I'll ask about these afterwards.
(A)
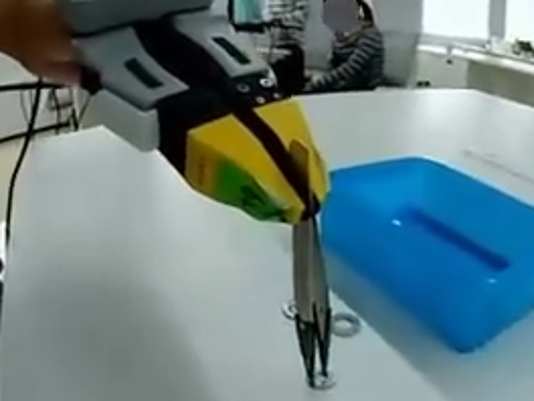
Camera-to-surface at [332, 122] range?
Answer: 700 mm
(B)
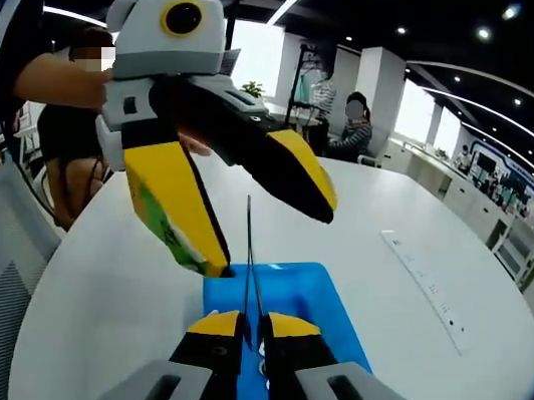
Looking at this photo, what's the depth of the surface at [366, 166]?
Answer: 830 mm
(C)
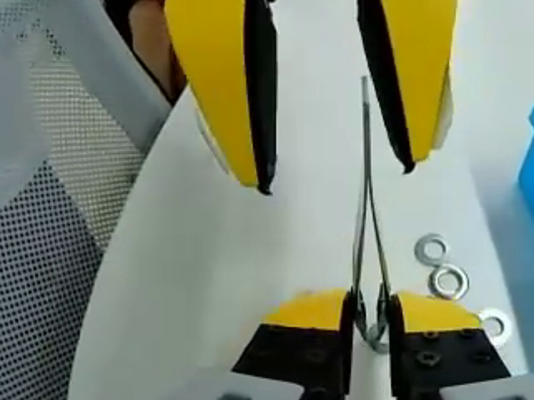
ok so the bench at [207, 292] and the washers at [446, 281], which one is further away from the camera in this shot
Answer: the bench
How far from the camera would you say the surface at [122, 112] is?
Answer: 254 mm
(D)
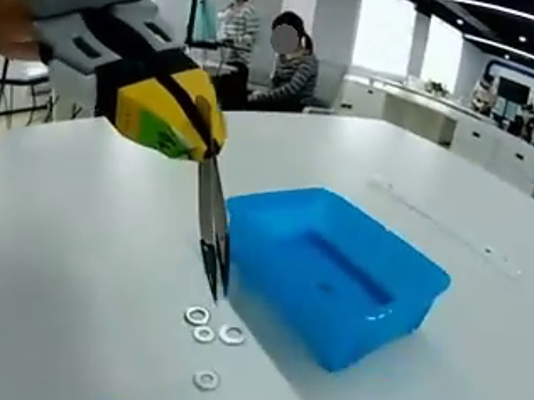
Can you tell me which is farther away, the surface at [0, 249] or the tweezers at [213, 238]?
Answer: the surface at [0, 249]
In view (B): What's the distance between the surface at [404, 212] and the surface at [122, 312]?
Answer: 642 mm
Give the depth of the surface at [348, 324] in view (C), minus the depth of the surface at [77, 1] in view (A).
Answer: -64 mm
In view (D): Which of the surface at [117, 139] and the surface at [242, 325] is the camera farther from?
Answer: the surface at [117, 139]
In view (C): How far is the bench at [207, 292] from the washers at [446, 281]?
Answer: 115 mm
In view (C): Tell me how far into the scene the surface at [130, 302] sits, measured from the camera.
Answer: 172 mm
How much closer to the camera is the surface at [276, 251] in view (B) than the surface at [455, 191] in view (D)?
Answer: 351 mm
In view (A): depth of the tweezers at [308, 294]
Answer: 163 mm
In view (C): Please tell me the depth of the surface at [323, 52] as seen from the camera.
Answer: 305 mm
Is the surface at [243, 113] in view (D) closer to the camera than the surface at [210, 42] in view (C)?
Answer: no
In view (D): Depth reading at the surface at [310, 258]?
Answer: 334 mm
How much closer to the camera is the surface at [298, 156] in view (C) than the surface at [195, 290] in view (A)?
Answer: 56 mm
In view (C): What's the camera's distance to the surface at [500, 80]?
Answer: 240 mm
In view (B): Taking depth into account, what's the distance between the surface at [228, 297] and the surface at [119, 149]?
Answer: 177 mm
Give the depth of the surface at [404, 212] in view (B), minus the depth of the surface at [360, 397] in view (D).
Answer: 307 mm
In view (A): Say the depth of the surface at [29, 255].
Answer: 324 mm
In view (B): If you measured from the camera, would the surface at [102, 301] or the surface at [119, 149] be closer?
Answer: the surface at [119, 149]
